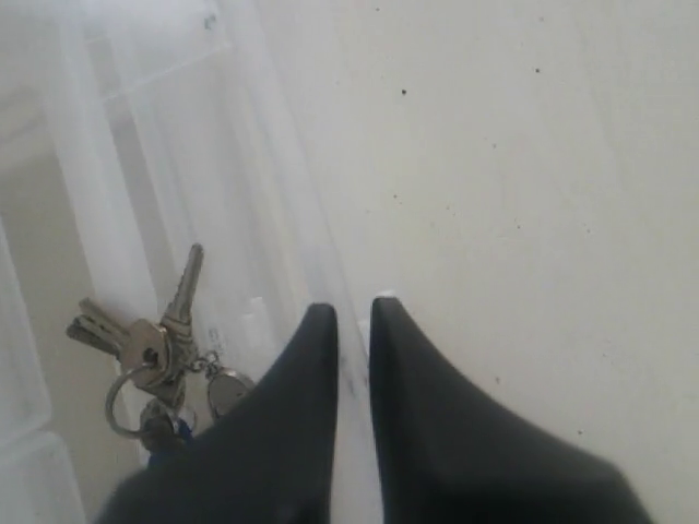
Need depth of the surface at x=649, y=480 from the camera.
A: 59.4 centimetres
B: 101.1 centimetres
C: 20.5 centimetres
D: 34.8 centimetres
C: 20.5 centimetres
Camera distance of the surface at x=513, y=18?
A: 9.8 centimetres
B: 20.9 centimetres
B: 20.9 centimetres
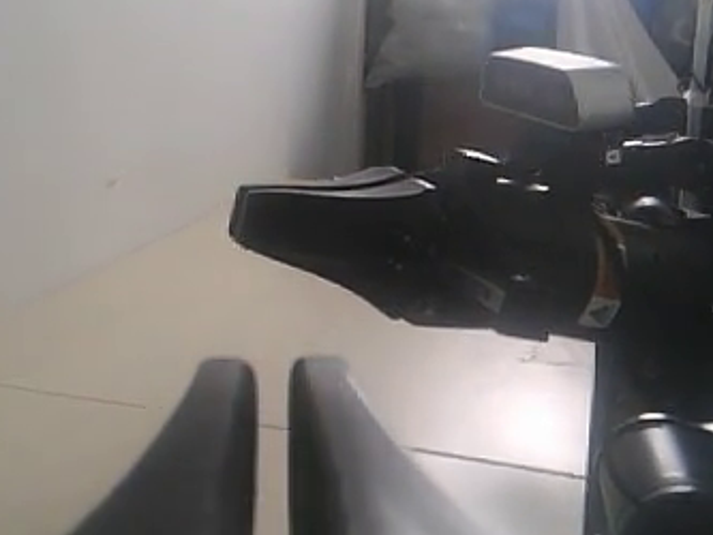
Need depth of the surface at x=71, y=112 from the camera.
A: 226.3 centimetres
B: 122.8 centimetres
B: 122.8 centimetres
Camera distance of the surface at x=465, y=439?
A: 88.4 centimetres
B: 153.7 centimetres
A: 88.4 centimetres
